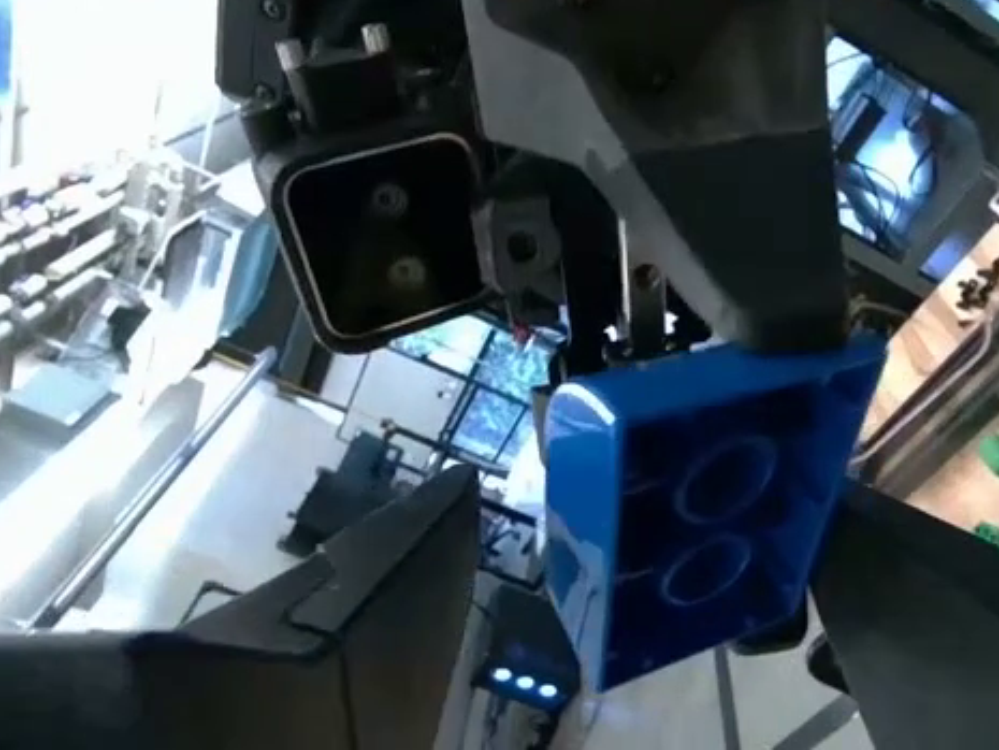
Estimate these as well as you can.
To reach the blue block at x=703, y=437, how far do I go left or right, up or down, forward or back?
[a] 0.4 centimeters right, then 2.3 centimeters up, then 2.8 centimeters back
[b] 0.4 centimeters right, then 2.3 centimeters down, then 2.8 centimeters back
a
